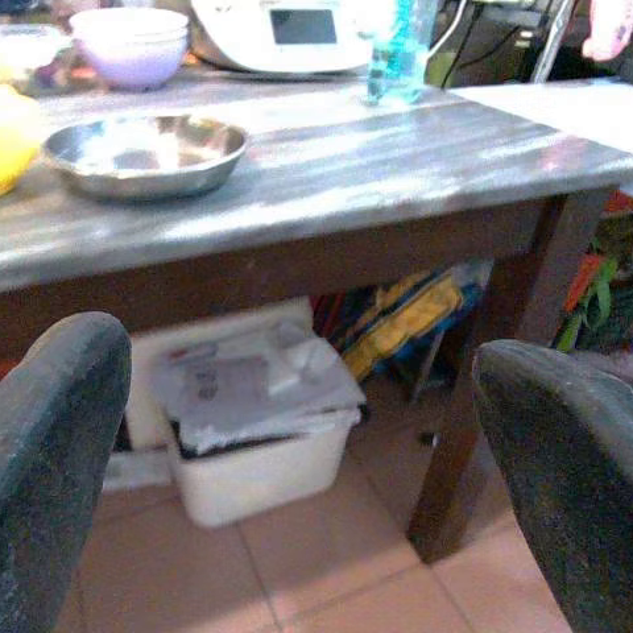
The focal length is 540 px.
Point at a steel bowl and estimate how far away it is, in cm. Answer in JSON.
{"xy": [143, 157], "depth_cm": 44.0}
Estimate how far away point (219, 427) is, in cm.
80.3
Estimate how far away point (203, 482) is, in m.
0.862
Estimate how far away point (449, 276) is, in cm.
86.8
